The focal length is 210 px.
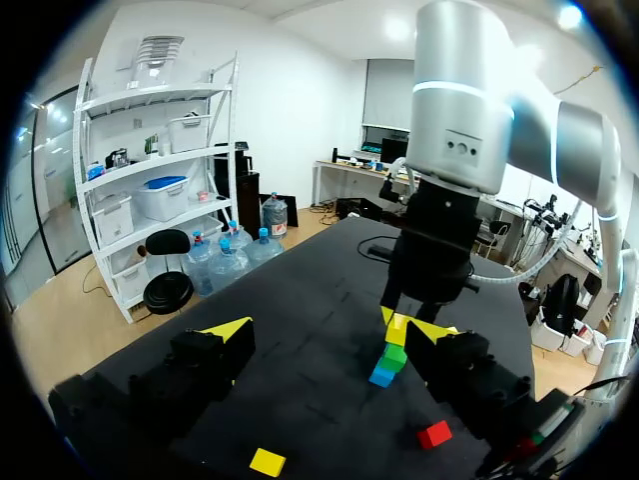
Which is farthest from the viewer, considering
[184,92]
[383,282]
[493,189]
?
[184,92]

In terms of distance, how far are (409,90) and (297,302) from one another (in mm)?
3157

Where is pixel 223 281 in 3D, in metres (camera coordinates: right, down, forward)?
(-0.604, 0.213, 1.080)

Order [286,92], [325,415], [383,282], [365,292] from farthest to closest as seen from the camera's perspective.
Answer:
[286,92]
[383,282]
[365,292]
[325,415]

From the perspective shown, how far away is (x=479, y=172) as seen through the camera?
0.385ft

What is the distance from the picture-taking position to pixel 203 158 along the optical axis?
149.4 cm

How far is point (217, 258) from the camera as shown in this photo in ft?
3.645

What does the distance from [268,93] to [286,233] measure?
1.542 metres

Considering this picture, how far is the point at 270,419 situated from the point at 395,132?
3393mm

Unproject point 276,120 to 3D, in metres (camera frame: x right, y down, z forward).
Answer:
(-0.573, -1.336, 1.945)

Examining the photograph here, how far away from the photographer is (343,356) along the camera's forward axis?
29.5cm

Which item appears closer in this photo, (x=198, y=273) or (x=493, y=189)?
(x=493, y=189)

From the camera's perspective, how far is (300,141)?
2335mm

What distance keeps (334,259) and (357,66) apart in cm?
328.9

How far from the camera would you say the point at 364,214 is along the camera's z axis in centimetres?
266.9

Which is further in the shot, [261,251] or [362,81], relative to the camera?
[362,81]

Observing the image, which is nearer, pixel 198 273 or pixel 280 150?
pixel 198 273

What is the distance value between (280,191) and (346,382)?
7.938 ft

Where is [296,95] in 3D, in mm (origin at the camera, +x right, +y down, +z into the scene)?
(-380, -1710, 1965)

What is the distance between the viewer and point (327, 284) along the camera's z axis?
454 millimetres

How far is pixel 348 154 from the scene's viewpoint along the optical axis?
312.2 cm

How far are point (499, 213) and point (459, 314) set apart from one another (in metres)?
2.624

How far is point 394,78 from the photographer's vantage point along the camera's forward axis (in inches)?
88.24
